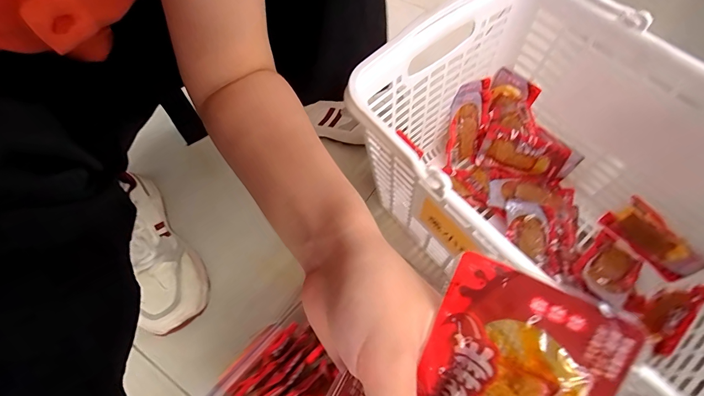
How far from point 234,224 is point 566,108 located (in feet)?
1.631

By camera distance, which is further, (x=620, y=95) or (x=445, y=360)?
(x=620, y=95)

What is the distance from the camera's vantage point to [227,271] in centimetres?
51.4

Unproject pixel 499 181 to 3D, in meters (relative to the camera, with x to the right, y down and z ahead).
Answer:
(0.220, -0.025, 0.518)

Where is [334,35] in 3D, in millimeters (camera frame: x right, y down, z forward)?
(-18, -172, 370)

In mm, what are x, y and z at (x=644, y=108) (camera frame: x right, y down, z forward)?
(334, -102, 399)

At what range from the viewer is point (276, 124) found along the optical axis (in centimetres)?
25.0

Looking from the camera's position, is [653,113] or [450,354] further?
[653,113]

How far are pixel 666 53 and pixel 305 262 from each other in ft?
1.385

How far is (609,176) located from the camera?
1.522 feet

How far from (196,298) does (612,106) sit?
0.566 m

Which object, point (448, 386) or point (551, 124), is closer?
point (448, 386)

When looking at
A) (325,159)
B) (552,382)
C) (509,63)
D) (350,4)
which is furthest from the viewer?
(509,63)

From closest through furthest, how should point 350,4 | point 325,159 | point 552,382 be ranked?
1. point 552,382
2. point 325,159
3. point 350,4

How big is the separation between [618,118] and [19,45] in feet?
1.847

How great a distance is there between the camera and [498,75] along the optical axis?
1.656ft

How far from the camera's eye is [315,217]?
18.8 centimetres

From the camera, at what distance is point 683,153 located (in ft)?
1.285

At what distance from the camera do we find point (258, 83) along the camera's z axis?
0.270 metres

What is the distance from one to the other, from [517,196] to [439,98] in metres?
0.180

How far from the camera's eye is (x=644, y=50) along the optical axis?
368 millimetres

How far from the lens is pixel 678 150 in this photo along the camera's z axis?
0.394 m

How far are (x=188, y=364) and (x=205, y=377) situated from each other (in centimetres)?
2.8
